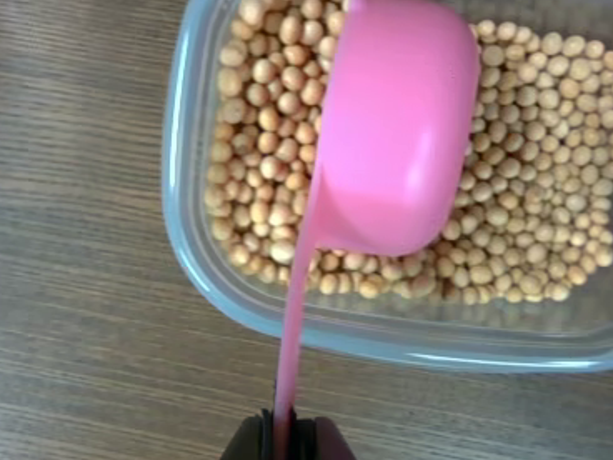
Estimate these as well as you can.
Work out which of the pink scoop seen at (387,130) and the surface at (99,229) is closer to the camera.
=> the pink scoop seen at (387,130)
What depth would a depth sensor at the camera report for the surface at (335,169) (centimetres)?
=> 13.4 cm
What is the distance between the camera and the beans seen at (545,164) (centimetres)?
=> 18.9 cm
